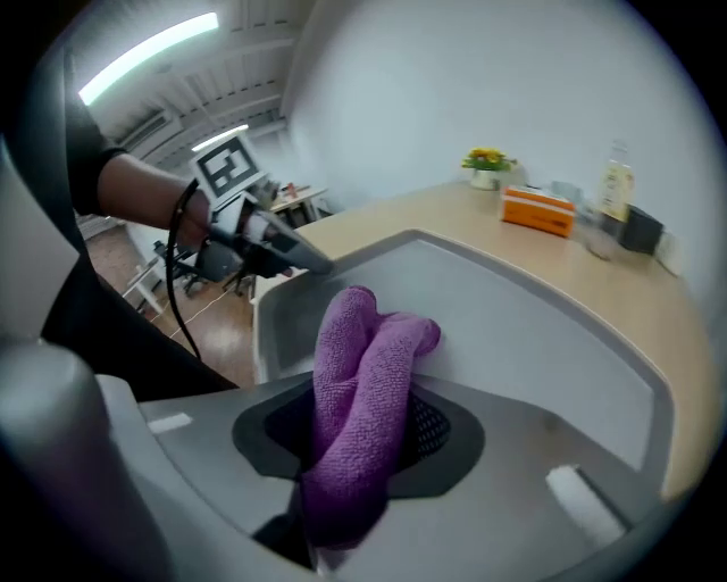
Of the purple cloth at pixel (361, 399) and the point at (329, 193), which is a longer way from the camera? point at (329, 193)
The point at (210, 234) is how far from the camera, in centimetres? 14.0
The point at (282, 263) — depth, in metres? 0.208
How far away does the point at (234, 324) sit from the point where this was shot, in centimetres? 149.4
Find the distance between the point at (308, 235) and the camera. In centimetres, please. 44.4
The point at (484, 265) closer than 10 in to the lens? Yes
